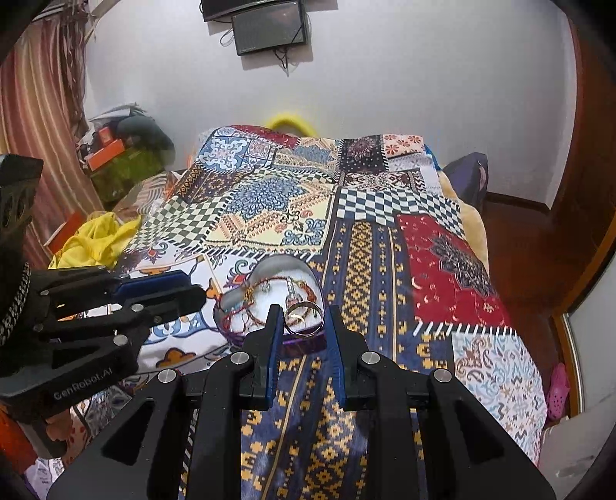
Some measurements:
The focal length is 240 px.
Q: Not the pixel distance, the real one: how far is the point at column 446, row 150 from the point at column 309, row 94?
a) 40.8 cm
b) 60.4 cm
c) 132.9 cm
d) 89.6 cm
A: d
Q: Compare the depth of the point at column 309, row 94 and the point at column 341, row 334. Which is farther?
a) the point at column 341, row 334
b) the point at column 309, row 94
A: b
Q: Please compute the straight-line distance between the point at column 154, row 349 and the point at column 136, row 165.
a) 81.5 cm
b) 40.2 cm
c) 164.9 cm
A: c
